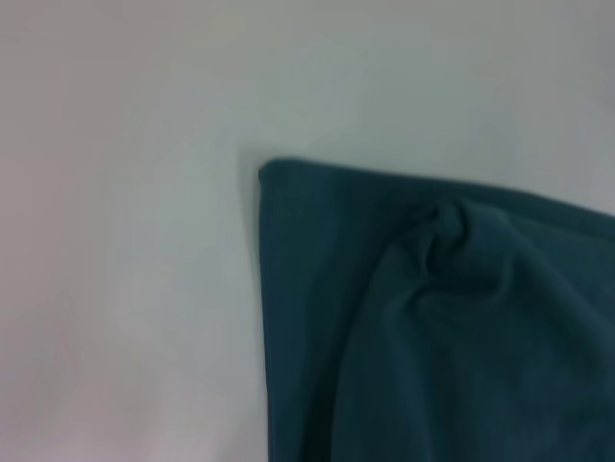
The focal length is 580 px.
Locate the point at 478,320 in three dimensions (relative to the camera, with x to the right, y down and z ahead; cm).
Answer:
(9.3, 4.5, 31.0)

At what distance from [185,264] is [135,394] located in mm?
56

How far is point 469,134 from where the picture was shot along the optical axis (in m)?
0.357

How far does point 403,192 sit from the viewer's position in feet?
1.038

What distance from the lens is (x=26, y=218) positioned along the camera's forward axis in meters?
0.229

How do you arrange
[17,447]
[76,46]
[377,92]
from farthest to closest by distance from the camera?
1. [377,92]
2. [76,46]
3. [17,447]

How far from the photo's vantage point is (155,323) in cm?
23.7

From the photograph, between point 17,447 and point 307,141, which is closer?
point 17,447

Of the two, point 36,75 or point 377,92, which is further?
point 377,92

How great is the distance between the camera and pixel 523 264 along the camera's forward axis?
12.98 inches

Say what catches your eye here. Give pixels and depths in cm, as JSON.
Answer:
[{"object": "shirt", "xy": [432, 328], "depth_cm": 29.6}]

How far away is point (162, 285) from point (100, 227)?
34 millimetres

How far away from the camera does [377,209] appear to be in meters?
0.306

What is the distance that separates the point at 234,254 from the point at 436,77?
0.184 m

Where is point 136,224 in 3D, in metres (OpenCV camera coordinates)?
(-0.069, -0.004, 0.248)

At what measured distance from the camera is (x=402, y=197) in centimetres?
31.5

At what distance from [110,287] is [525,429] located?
21.3cm

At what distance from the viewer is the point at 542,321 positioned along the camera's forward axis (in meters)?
0.325
